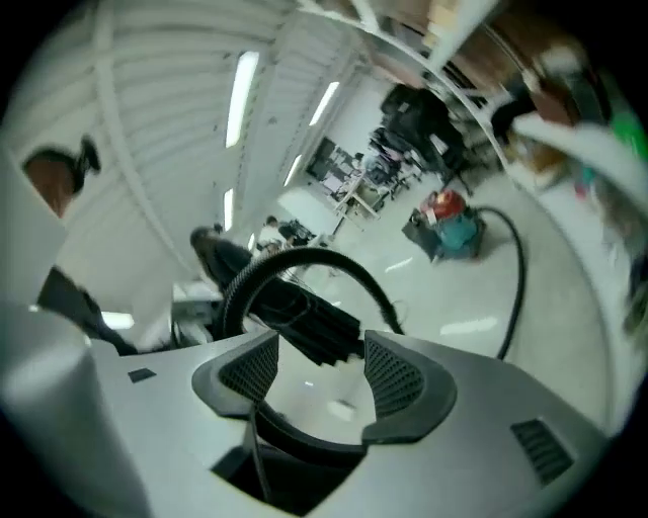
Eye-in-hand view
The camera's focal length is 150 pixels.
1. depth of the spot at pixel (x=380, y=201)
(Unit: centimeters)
~338.2 centimeters
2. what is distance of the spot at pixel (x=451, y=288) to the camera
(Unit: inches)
~33.8 inches
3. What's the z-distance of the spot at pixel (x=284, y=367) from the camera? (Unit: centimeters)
~186.4 centimeters
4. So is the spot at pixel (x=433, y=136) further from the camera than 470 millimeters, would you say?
yes
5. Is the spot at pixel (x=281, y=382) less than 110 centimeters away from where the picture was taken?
no
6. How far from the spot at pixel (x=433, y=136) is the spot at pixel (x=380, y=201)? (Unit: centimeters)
~244.2 centimeters
